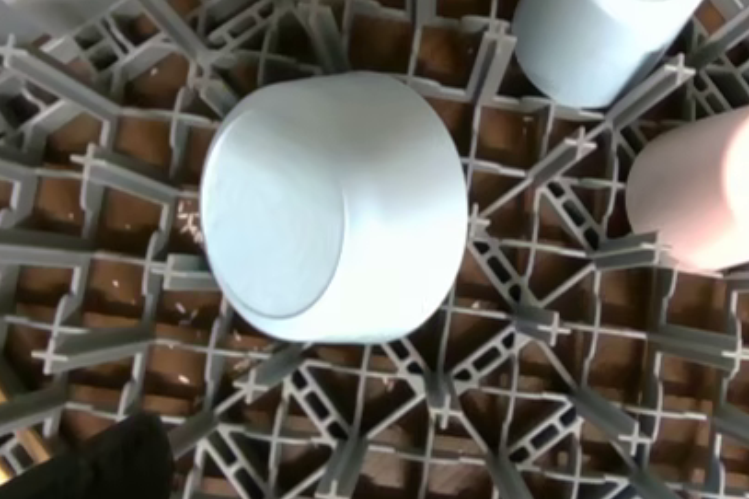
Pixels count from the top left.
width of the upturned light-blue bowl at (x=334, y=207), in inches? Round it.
Probably around 4 inches.
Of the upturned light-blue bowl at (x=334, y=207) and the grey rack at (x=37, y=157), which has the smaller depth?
the upturned light-blue bowl
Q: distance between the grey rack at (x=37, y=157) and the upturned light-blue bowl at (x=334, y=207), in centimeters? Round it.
~20 centimeters
